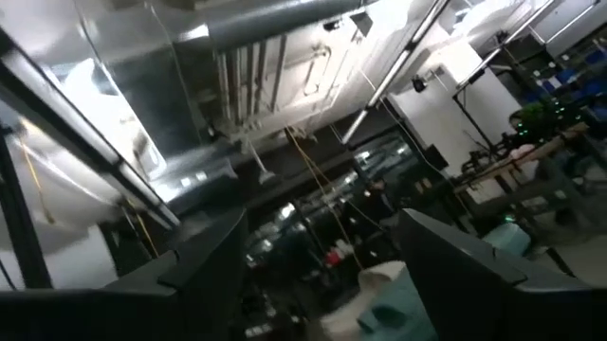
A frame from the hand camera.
Input: What's the z-distance of the point at (298, 28) from the camera? (Unit: feet) Digits only.
Output: 8.0
Input: how far away is the point at (177, 34) from the camera in this shot
(Unit: feet) Digits only.
Output: 6.4
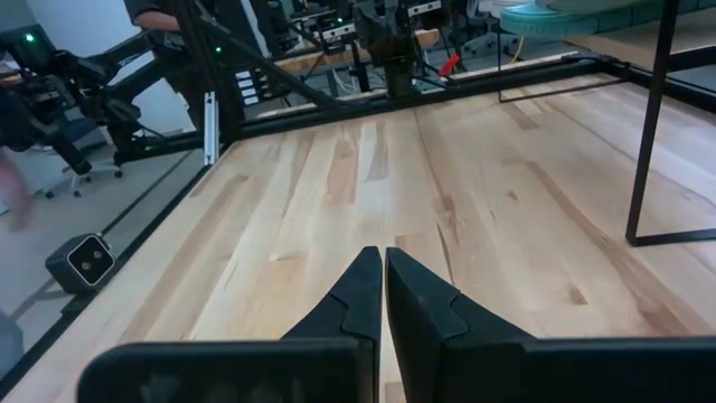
Input: What's the z-distance of the point at (586, 39) from the camera? (Unit: feet) Digits only.
Output: 0.9
Input: how far away is the point at (574, 293) from the camera in this shot
(Unit: feet) Digits only.
Output: 0.9
